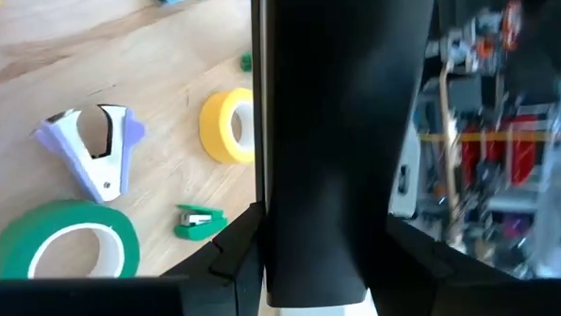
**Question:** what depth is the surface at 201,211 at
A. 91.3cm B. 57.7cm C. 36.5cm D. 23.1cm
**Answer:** D. 23.1cm

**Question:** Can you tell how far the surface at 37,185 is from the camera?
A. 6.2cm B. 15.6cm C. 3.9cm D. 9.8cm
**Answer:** B. 15.6cm

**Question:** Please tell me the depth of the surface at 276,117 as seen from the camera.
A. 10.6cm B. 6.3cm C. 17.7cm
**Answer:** B. 6.3cm

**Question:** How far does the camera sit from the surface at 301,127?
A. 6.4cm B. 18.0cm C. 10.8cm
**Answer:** A. 6.4cm

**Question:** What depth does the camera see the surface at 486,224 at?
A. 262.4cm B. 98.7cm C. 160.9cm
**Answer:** A. 262.4cm

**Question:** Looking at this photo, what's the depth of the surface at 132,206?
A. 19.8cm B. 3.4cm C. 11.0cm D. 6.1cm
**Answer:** A. 19.8cm

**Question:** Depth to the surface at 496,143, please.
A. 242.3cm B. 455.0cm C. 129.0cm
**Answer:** A. 242.3cm

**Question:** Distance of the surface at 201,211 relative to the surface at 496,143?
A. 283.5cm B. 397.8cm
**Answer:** A. 283.5cm

